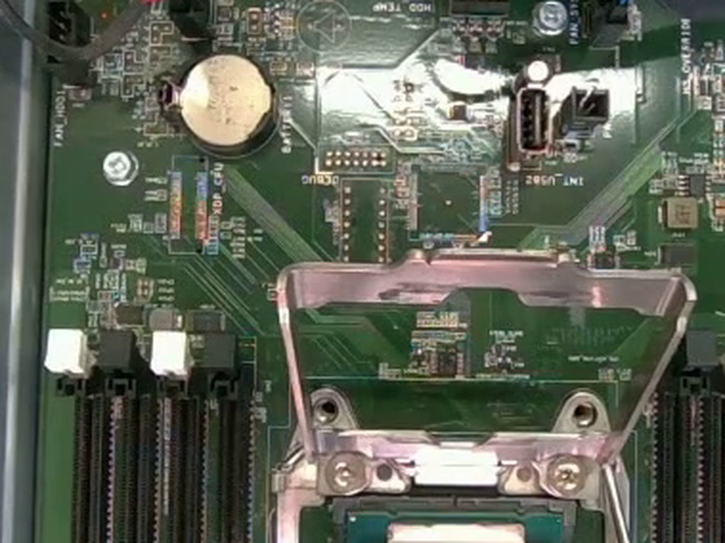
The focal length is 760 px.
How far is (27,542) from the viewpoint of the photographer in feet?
0.535

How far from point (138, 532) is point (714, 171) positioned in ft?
0.487

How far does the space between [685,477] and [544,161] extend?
75 mm

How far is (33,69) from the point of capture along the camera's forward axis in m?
0.168

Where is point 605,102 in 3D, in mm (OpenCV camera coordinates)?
(51, -35, 157)

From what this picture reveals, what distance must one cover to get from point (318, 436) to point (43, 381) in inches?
2.37

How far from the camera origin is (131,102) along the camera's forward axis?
172mm

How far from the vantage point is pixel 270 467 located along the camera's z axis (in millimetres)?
163

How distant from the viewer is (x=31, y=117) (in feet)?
0.551

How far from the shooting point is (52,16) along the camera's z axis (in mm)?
165

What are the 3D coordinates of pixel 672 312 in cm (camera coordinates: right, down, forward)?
(6.8, 0.9, 16.3)

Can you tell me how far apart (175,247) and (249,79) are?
4.0 centimetres

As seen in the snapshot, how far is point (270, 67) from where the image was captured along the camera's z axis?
0.172 meters

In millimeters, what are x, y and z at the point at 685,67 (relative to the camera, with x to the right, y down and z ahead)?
(73, -46, 167)

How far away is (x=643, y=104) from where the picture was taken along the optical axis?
0.167 meters

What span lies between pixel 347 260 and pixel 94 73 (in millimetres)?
70

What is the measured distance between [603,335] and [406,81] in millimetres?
71

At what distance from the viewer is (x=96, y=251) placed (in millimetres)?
170
